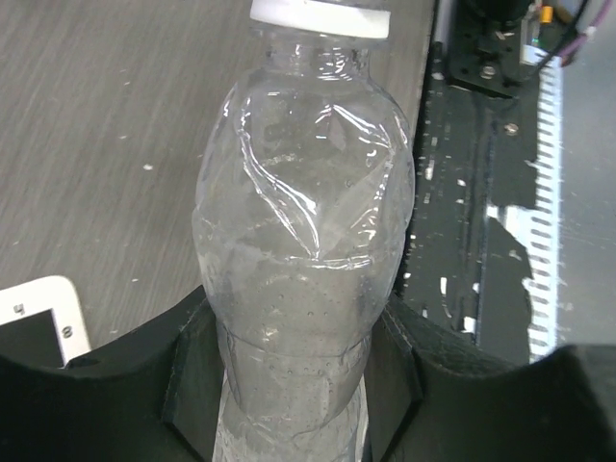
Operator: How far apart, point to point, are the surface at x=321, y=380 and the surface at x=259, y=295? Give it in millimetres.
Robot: 25 mm
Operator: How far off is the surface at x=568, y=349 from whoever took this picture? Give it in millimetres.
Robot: 37 mm
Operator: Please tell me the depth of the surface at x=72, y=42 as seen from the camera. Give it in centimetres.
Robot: 30.7 cm
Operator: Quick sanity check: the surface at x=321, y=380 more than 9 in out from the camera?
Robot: no
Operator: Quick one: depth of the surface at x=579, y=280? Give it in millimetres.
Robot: 339 mm
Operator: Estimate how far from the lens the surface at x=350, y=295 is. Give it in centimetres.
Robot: 9.1 cm
